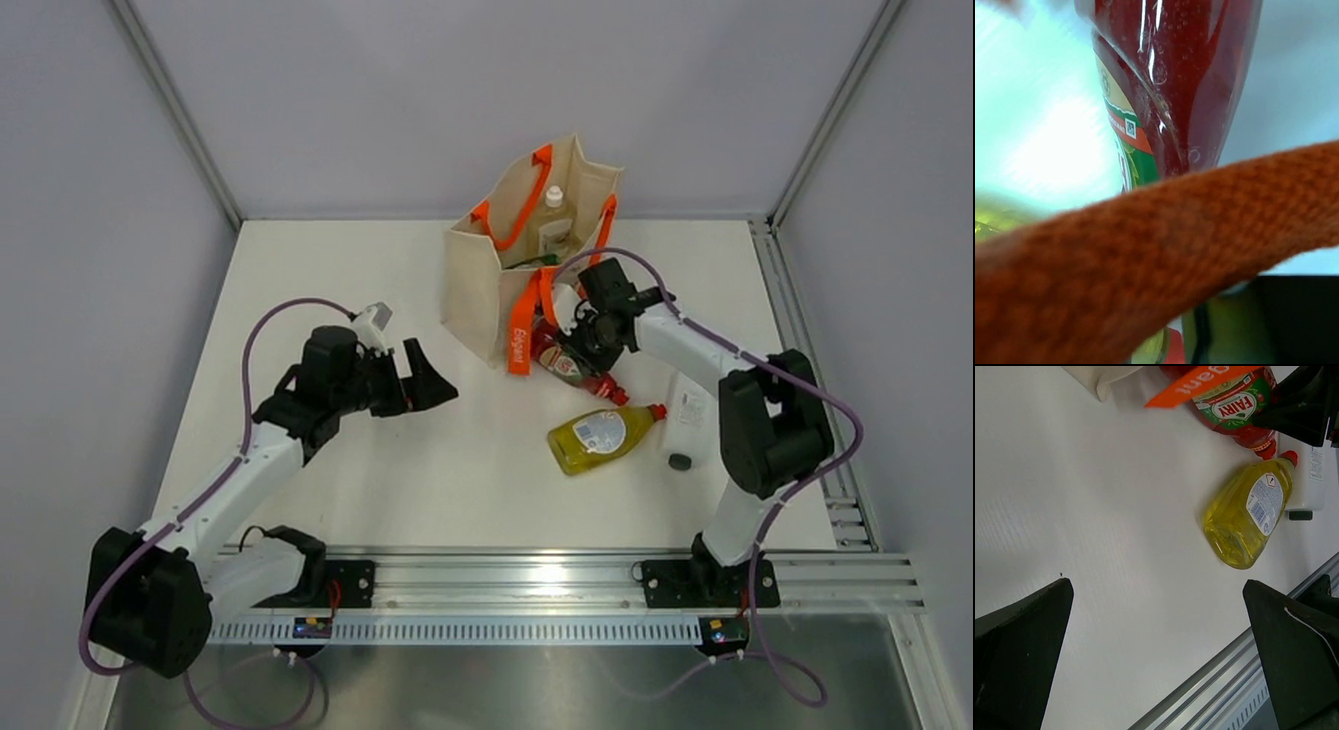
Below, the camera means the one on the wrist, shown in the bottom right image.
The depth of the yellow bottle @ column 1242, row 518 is three hundred fifty-seven millimetres.
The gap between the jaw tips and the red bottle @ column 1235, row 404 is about two hundred fifty-one millimetres.
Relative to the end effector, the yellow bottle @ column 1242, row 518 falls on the right.
